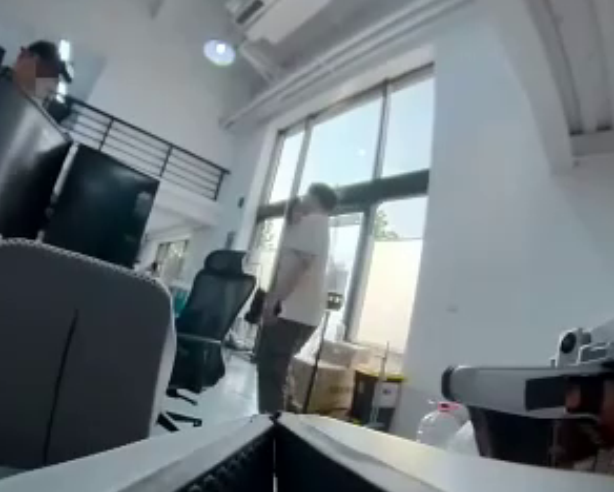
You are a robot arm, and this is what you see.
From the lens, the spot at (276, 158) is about 19.4 ft away.
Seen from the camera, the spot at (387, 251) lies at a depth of 11.8 ft.
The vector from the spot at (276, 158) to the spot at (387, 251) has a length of 10.7 ft.
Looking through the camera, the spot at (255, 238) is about 18.2 ft away.
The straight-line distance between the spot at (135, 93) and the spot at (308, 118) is 10.8 ft.
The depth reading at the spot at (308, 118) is 18.2 ft.
